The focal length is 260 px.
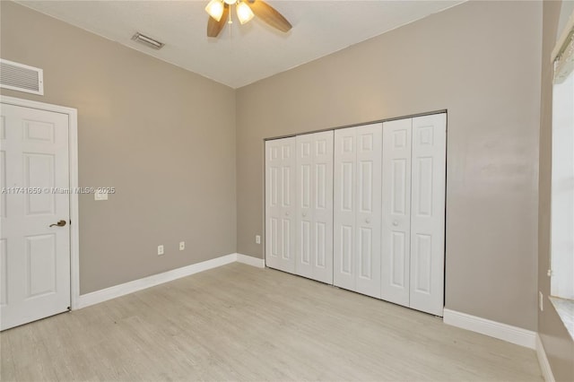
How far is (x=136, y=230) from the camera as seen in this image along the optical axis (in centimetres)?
327

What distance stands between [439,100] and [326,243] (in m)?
2.07

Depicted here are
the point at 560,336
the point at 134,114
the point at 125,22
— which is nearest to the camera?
the point at 560,336

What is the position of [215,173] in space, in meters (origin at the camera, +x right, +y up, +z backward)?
(-1.16, 0.29, -4.18)

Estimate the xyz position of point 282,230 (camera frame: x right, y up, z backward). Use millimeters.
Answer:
(-62, -597, -3918)

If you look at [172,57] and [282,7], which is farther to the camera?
[172,57]

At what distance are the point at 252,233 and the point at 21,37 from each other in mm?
3440

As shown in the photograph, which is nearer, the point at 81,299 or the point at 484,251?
the point at 484,251

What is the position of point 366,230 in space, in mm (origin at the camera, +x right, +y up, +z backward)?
(948, -466, -3059)

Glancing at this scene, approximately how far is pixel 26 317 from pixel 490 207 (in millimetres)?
4430

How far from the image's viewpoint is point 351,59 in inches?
122

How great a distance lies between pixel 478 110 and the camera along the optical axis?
2.31 metres

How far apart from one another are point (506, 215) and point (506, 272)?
49 cm

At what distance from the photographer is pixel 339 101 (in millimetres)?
3227

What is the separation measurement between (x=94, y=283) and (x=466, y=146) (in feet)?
13.5

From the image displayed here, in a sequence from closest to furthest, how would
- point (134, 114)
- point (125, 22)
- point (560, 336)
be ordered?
point (560, 336)
point (125, 22)
point (134, 114)

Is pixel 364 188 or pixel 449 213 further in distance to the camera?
pixel 364 188

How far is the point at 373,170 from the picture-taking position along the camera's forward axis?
9.75ft

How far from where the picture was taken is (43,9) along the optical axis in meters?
2.48

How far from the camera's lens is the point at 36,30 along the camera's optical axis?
8.18ft

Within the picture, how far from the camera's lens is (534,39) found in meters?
2.08

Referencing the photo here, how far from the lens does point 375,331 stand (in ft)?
7.69

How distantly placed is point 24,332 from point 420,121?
4256 mm
